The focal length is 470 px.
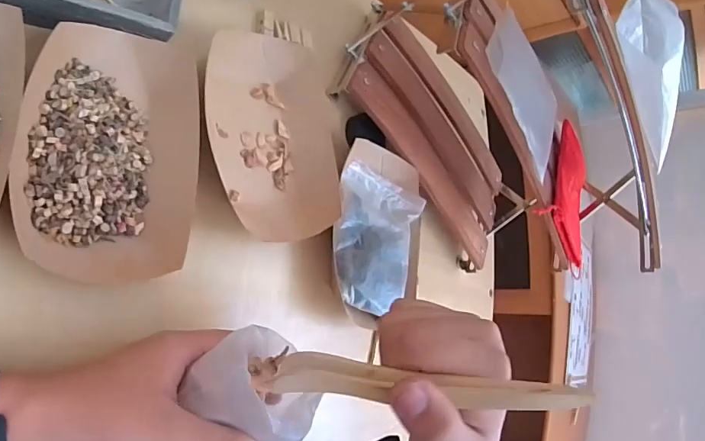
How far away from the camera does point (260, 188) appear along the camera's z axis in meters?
0.37

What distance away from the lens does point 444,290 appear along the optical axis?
57.0cm

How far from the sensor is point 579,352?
874 millimetres

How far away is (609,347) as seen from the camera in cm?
103.8

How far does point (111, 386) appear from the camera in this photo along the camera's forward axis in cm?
19.8

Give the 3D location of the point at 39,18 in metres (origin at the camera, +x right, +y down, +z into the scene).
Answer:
(-0.190, -0.146, 0.239)

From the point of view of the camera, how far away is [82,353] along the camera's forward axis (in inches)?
9.57

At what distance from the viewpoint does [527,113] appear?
38.6 cm

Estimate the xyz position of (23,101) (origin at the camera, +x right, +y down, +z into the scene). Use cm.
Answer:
(-18.2, -8.0, 21.8)

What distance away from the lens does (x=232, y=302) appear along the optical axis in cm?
33.8

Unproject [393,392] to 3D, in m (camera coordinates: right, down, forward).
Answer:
(0.021, 0.076, 0.203)

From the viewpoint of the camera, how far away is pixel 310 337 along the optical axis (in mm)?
396
